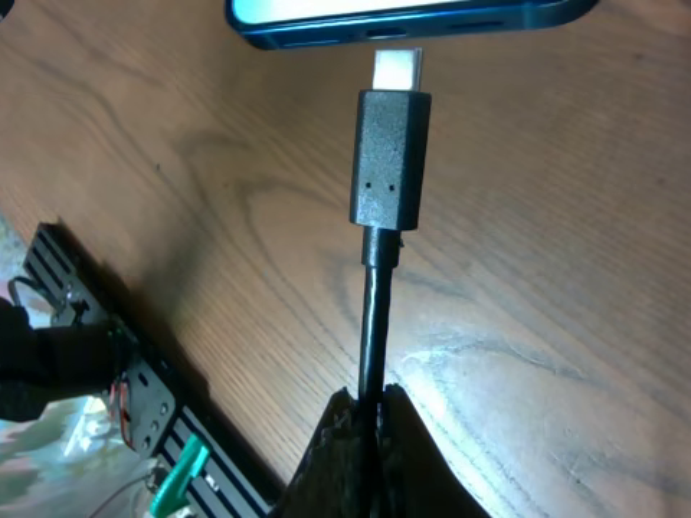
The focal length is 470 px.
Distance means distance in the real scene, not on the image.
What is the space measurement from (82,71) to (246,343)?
394 millimetres

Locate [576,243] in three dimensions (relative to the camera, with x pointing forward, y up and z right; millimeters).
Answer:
(259, 9, 130)

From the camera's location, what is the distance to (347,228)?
339 millimetres

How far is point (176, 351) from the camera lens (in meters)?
0.43

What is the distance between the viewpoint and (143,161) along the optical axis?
1.540ft

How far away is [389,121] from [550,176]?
0.22 meters

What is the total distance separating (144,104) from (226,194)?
0.16m

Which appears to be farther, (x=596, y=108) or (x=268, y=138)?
(x=268, y=138)

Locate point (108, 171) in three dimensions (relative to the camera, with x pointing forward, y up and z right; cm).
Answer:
(50.0, 9.3, -25.2)

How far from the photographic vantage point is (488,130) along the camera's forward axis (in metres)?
0.29

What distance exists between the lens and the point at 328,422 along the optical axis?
0.256 ft

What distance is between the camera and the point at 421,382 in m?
0.30

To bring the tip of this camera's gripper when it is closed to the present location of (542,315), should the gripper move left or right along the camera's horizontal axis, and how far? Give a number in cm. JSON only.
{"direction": "right", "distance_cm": 11.1}

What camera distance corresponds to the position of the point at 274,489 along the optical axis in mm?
353

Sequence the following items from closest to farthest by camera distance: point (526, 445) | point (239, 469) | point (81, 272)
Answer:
point (526, 445) < point (239, 469) < point (81, 272)

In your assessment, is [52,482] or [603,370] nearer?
[603,370]

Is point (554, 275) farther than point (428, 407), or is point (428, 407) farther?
point (428, 407)

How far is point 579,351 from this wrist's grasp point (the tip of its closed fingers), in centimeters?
20.4

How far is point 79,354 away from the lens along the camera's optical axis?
1.312ft

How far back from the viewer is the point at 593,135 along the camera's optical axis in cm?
25.8

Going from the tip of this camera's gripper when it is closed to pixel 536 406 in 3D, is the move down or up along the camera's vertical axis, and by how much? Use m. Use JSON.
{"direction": "down", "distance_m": 0.050}

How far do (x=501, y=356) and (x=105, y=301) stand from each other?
1.234 ft

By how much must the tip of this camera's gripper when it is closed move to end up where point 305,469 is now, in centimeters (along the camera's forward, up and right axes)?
(-3.0, 0.5, -0.7)

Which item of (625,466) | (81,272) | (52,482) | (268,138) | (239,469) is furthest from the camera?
(52,482)

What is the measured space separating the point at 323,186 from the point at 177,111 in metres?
0.19

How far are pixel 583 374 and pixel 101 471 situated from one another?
5.281 feet

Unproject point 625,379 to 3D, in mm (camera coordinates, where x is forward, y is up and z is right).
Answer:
(242, -63, 148)
